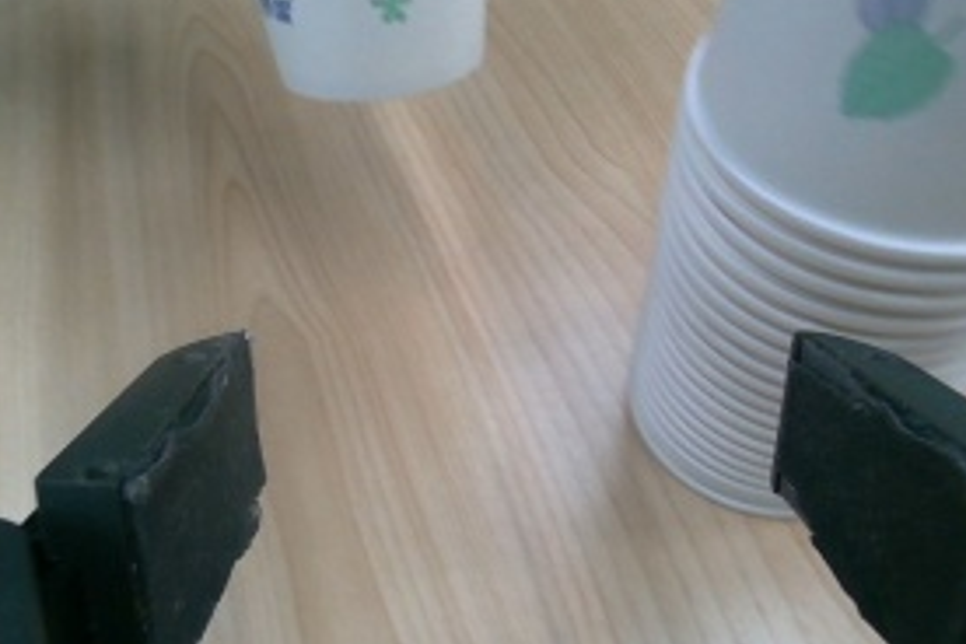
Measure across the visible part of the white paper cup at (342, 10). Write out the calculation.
Actual size ≈ 5.2 cm
Opposite edges: (264, 10), (484, 10)
Apparent size = 484 − 264 = 220 px
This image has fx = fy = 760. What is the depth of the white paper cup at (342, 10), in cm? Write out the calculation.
Depth = focal length × actual size / apparent size = 760 × 5.2 / 220 = 18.0 cm
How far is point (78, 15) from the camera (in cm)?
35.2
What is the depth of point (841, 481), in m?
0.084
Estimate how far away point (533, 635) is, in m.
0.180
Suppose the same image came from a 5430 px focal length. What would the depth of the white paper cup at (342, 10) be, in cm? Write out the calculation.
Depth = focal length × actual size / apparent size = 5430 × 5.2 / 220 = 128.3 cm
